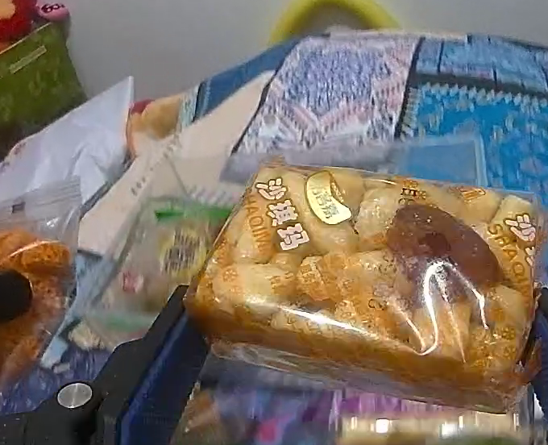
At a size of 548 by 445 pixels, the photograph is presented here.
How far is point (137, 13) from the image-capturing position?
5.032 ft

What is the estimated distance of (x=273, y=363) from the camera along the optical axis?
0.383 feet

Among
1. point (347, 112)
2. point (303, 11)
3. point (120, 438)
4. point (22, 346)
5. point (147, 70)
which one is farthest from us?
point (147, 70)

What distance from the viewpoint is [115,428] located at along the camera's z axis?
0.076 meters

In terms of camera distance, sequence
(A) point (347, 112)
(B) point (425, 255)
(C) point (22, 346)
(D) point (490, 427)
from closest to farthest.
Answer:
(B) point (425, 255) < (C) point (22, 346) < (D) point (490, 427) < (A) point (347, 112)

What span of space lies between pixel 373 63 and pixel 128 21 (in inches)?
50.39

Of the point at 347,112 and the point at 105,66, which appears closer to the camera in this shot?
the point at 347,112

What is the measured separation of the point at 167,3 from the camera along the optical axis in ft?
4.849

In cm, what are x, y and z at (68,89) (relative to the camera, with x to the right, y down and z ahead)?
(-78.0, -46.5, 169.8)

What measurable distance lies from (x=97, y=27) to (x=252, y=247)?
1772mm

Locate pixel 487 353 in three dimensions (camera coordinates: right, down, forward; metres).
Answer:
(0.041, 0.027, 0.090)

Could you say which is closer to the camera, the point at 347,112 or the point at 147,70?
the point at 347,112

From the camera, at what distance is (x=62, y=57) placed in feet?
5.435

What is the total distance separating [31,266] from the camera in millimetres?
187

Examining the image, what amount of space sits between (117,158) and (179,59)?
0.791 m

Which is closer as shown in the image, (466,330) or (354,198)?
(466,330)

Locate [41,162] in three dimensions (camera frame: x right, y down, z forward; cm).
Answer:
(-49.5, -11.3, 96.7)

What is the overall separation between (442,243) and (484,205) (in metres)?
0.014

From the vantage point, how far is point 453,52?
565mm

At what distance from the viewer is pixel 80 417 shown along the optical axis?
0.077m

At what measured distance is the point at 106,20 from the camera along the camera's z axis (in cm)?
158.5

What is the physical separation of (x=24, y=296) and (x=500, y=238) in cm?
17.0

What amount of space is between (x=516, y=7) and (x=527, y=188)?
41.74 inches
